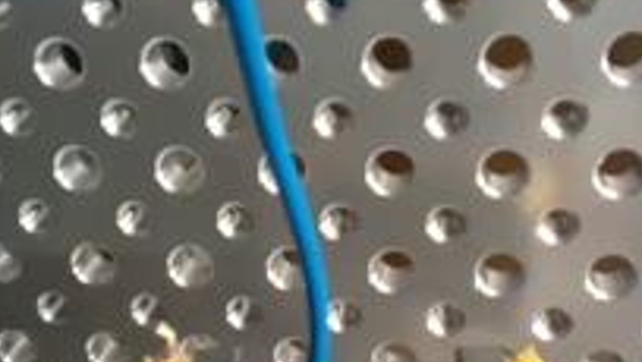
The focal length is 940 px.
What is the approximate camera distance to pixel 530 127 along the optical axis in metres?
0.17

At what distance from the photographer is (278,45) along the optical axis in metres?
0.17

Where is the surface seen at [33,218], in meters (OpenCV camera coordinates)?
(-0.057, 0.008, 0.188)

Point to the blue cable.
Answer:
[269,92]

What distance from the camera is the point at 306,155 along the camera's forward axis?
0.17m

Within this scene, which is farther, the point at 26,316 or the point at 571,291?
the point at 26,316

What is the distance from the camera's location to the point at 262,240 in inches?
7.14

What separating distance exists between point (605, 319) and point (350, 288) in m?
0.05

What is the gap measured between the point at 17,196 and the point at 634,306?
0.12 meters

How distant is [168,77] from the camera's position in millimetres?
176

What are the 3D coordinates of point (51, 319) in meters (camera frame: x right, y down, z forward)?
(-0.056, 0.029, 0.196)

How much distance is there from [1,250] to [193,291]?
1.59 inches

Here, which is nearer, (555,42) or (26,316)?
(555,42)

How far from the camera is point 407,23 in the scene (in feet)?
0.54

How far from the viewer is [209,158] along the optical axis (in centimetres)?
17.7

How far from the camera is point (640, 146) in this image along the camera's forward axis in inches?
6.44
